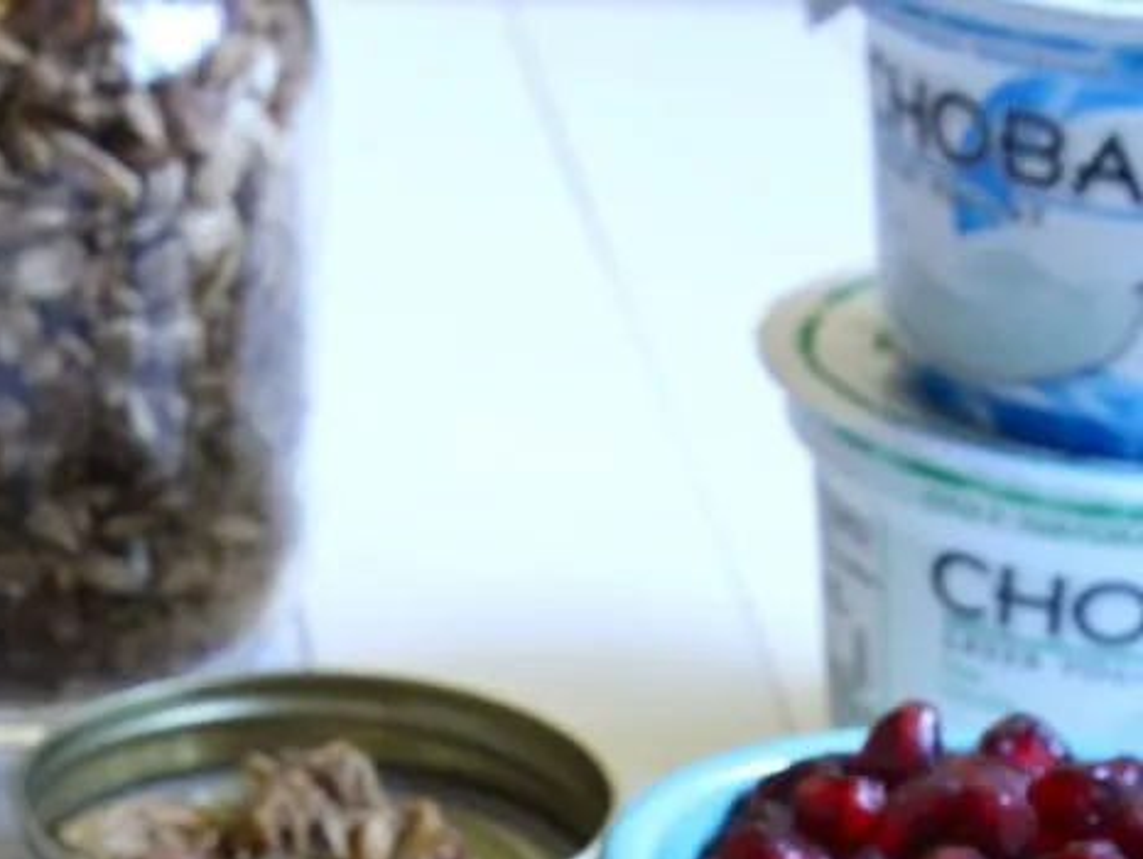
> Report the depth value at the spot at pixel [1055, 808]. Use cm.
65.7 cm
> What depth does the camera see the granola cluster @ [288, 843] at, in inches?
29.4 in
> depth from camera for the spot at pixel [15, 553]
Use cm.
77.1 cm
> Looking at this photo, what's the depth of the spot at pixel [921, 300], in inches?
29.6 in
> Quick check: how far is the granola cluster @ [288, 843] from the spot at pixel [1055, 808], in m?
0.137 m
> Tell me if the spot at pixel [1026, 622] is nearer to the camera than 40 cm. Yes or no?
No
